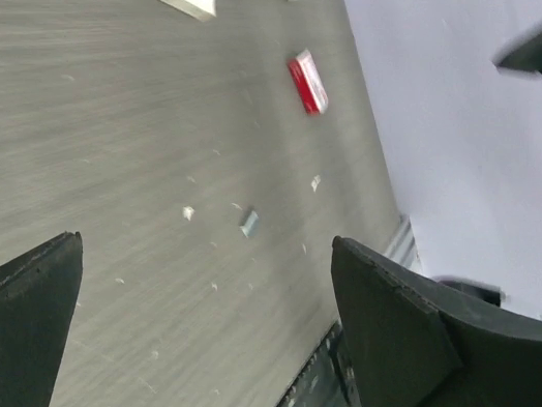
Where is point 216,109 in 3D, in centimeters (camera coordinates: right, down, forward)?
(-4.9, -8.3, 39.0)

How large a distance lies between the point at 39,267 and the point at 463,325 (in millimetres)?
93

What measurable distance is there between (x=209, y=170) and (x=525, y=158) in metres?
0.569

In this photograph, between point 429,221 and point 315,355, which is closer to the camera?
point 315,355

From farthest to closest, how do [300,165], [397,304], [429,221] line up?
[429,221]
[300,165]
[397,304]

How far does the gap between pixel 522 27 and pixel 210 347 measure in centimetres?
63.3

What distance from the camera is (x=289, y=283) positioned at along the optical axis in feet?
1.490

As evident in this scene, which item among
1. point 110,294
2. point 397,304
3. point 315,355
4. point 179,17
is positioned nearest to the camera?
point 397,304

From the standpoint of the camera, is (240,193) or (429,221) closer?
(240,193)

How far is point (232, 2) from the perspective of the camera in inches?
17.28

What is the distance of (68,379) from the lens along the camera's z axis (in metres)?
0.235

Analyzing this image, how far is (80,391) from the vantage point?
0.787ft

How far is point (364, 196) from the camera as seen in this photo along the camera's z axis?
0.672 meters

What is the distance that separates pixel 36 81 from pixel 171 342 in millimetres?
190

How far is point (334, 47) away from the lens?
2.186 feet

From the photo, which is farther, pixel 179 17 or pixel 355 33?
pixel 355 33

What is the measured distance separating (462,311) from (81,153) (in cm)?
23.6

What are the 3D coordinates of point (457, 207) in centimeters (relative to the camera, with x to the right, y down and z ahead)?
(31.1, 0.6, 80.0)

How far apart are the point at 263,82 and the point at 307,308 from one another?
0.786 ft

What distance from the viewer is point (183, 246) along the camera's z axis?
32.9cm

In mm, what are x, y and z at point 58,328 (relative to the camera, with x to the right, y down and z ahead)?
(-60, 35, 120)

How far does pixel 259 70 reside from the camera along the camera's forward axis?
0.465 meters

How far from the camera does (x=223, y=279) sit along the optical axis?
36.4 cm
